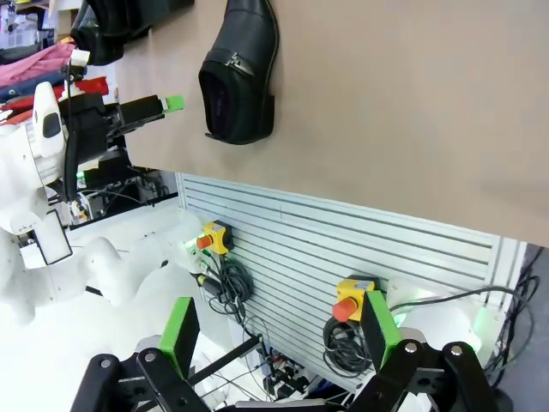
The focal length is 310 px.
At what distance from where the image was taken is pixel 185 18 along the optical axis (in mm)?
558

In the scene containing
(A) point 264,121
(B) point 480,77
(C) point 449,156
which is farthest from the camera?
(A) point 264,121

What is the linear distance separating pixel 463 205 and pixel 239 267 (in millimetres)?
729

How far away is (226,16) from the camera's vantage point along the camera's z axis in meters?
0.42

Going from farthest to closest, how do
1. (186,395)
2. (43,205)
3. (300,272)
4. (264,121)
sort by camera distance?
(300,272)
(264,121)
(43,205)
(186,395)

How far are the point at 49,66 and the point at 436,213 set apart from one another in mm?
2118

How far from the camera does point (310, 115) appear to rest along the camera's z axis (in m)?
0.43

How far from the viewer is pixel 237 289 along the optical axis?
3.187ft

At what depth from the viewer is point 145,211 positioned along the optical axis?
4.080ft

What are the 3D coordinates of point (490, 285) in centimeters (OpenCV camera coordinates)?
(36.4, 12.4, 42.9)

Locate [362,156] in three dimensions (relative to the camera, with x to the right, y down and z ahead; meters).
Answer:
(0.116, -0.073, 0.397)

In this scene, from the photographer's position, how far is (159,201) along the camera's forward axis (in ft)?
4.30

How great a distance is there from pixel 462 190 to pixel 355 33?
0.23 meters

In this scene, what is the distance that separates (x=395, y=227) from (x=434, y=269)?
0.11 meters

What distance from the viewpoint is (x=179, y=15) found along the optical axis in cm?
57.1

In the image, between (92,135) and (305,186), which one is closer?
(92,135)

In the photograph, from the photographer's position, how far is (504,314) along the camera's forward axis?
410 millimetres

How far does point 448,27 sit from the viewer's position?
25.8cm

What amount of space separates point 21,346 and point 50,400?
28.9cm

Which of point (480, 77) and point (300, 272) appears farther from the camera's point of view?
point (300, 272)

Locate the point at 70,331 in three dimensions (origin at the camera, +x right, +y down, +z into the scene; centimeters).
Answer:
(-85.8, 50.4, 104.6)

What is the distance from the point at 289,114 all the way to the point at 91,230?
100.8 centimetres

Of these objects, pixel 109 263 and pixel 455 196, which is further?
pixel 109 263
